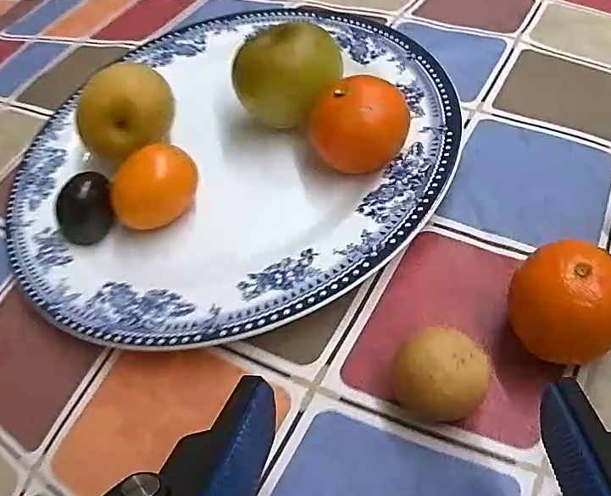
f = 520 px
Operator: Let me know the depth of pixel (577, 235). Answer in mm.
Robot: 180mm.
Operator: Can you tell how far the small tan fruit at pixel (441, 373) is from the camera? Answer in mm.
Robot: 136mm.
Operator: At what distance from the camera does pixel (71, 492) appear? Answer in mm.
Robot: 151mm.
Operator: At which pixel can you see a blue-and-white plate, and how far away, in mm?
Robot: (244, 261), 191mm
